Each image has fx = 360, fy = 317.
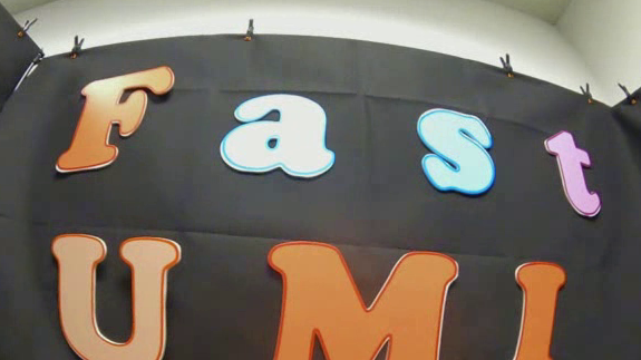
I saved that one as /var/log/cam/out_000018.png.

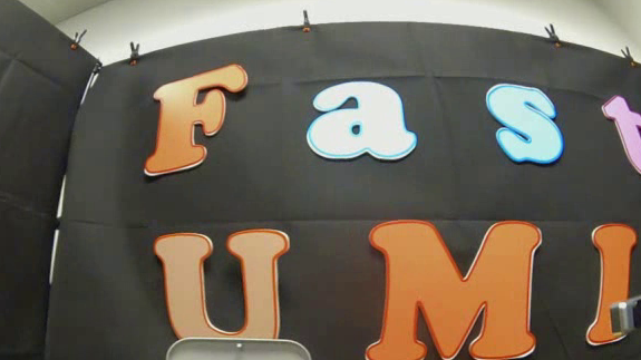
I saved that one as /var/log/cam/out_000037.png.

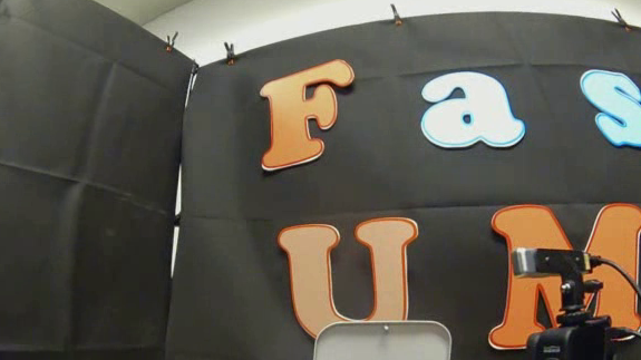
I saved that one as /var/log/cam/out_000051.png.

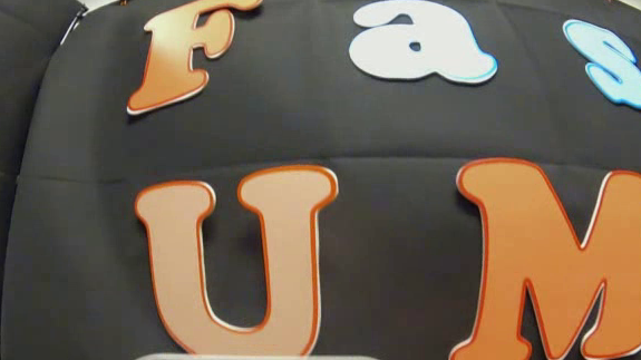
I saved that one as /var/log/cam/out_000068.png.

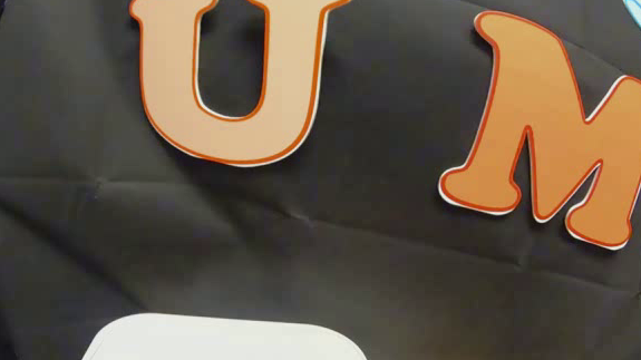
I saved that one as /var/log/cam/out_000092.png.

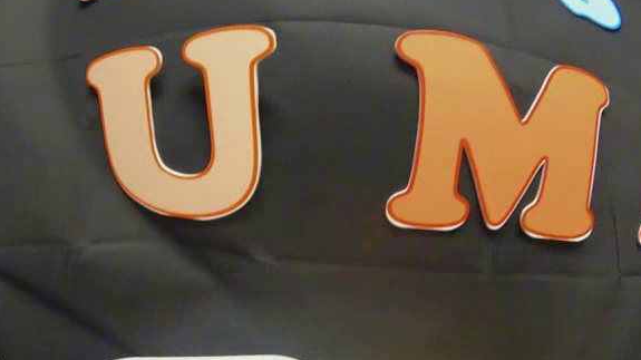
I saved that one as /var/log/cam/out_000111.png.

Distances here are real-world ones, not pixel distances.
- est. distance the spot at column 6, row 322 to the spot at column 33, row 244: 9 in
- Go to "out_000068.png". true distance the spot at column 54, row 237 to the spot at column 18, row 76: 18 in
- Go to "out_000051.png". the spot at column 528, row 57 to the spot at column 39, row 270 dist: 51 in
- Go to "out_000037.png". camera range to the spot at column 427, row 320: 25 in
